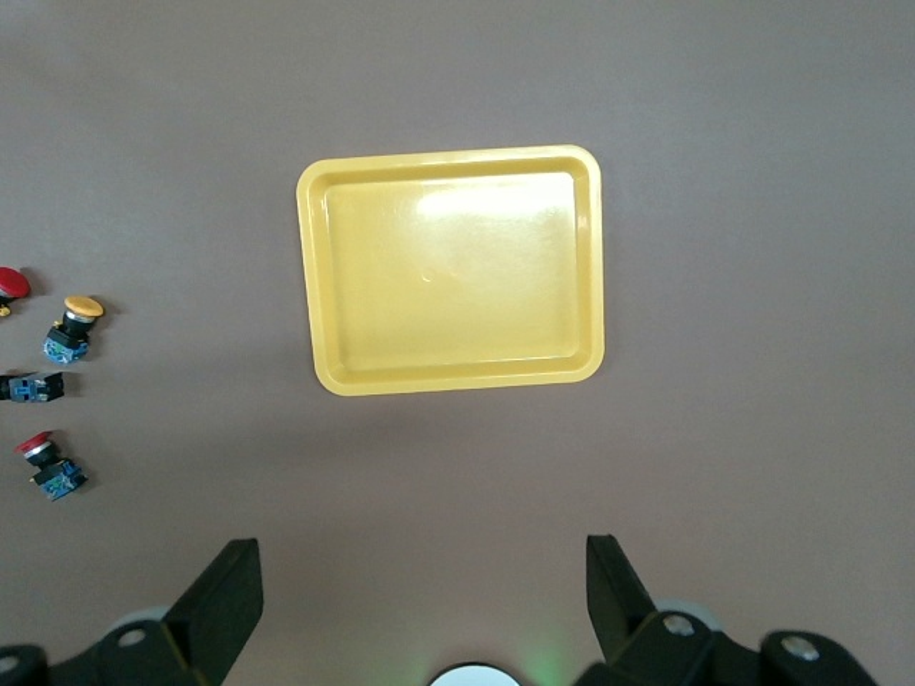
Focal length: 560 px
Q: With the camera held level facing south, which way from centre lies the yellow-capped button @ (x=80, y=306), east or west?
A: East
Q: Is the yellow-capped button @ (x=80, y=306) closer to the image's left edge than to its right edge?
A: Yes
